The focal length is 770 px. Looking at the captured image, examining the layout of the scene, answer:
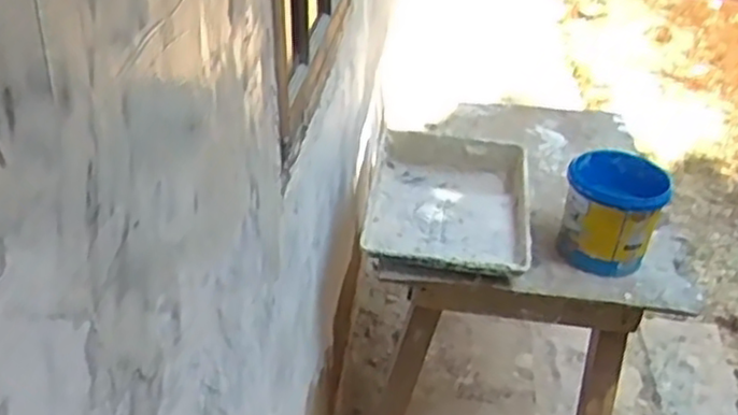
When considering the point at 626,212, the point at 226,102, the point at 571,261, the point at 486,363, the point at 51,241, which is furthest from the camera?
the point at 486,363

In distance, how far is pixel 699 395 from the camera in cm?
201.9

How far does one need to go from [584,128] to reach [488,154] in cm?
43.0

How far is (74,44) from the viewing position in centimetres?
40.2

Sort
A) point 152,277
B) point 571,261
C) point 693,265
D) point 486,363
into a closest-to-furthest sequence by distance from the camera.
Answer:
point 152,277 < point 571,261 < point 486,363 < point 693,265

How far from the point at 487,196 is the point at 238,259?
2.561 feet

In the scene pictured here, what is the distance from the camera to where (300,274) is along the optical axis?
1131 millimetres

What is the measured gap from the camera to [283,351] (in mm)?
1060

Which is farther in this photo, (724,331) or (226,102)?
(724,331)

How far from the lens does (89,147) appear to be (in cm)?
42.6

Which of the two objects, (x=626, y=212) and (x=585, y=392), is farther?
(x=585, y=392)

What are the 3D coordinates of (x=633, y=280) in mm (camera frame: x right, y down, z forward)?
(444, 122, 1293)

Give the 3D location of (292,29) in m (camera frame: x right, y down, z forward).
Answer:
(-0.109, -0.251, 1.084)

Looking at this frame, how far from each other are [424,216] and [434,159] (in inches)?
7.92

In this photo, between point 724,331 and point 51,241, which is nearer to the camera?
point 51,241

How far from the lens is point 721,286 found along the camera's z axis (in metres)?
2.407

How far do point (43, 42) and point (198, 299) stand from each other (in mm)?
339

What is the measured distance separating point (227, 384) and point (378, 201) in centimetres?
66.2

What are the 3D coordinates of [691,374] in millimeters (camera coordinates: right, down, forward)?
(876, 455, 2091)

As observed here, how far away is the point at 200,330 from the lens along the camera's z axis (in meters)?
0.686

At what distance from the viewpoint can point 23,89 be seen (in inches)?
13.87

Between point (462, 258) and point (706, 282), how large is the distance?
1.503 meters

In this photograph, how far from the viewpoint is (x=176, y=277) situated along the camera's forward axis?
59.7cm
